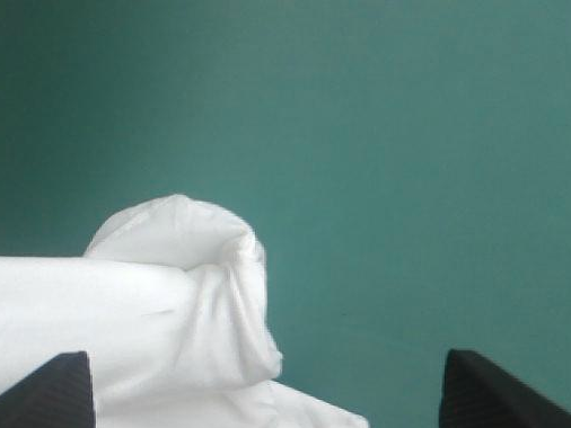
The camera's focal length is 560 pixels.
How far to the left or right of where the gripper is pointing is the T-shirt @ (181, 305)?
[A] right 0.03 m
[B] left 0.03 m
Answer:
B
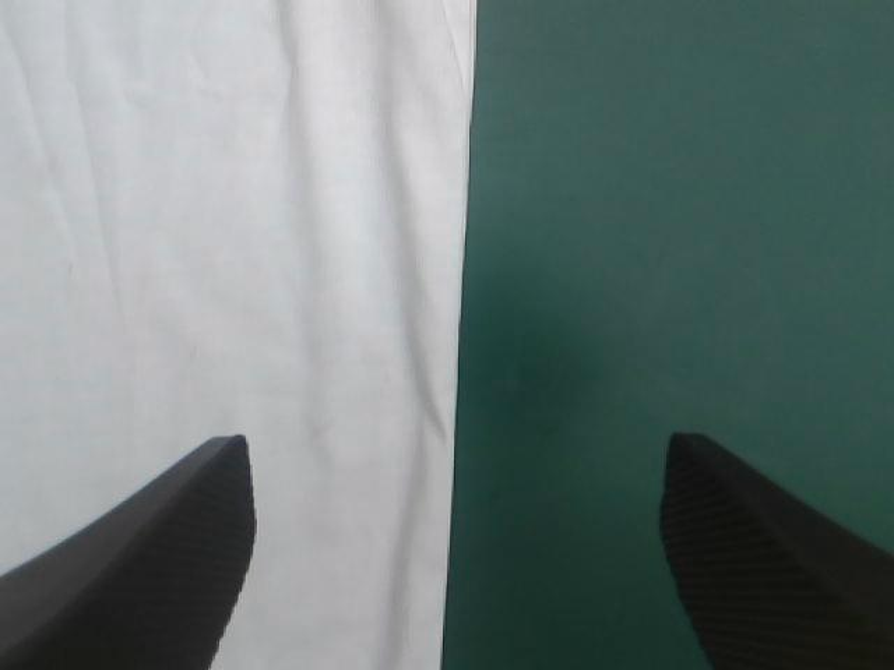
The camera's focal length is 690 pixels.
How far to the left or right of where the gripper is pointing is the T-shirt @ (210, 210)?
[A] left 0.09 m
[B] right 0.09 m
Answer:
A
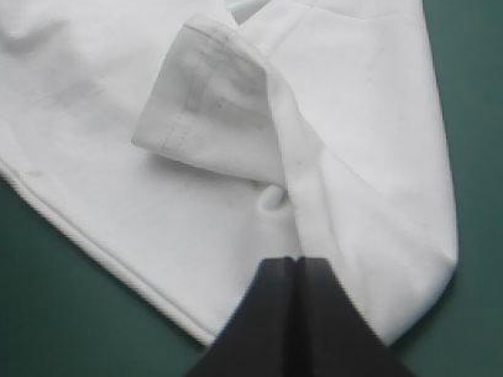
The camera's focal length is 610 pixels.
How far to the left or right of where the gripper is pointing is the turned sleeve cuff @ (199, 95)?
[A] right 0.04 m
[B] left 0.04 m
Answer:
B
